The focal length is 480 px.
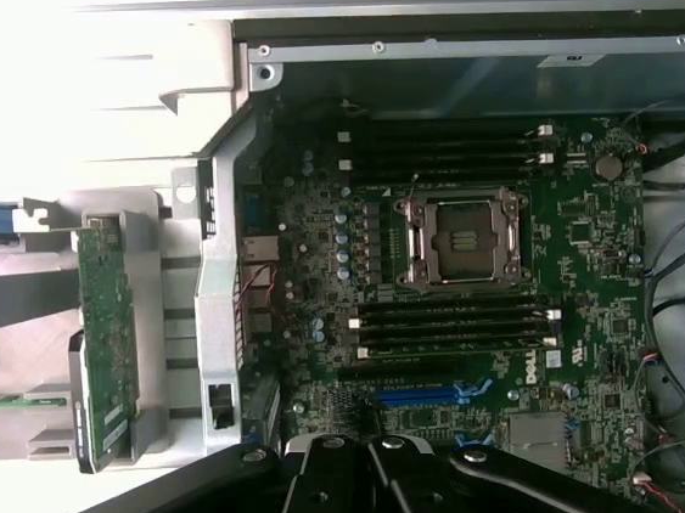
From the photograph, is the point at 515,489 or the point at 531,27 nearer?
the point at 515,489

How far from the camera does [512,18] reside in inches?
8.36

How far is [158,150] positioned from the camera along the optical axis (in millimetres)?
370

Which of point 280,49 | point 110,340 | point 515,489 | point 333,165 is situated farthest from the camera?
point 333,165

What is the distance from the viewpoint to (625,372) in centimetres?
37.5

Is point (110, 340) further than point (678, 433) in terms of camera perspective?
No

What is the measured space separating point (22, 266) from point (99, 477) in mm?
176

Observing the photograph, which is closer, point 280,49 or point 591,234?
point 280,49

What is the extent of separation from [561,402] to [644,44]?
0.861 feet

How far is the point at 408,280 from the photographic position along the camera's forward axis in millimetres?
362

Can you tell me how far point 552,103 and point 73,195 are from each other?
36.1cm

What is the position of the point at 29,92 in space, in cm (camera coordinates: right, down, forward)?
(-24.3, -12.8, 36.5)

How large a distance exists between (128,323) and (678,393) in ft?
1.401

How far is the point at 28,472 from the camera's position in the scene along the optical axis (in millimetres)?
369

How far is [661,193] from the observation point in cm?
38.6

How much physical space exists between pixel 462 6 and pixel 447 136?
113 millimetres

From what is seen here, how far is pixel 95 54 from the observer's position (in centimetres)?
36.7

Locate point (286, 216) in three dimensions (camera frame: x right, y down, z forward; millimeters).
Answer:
(-42, -29, 356)

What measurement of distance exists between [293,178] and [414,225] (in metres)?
0.096

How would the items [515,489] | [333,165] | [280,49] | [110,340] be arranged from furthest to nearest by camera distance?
[333,165] > [110,340] > [280,49] > [515,489]

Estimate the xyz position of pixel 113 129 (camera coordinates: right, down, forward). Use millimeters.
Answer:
(-178, -99, 368)

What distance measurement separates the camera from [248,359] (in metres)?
0.332

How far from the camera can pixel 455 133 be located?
1.180 feet
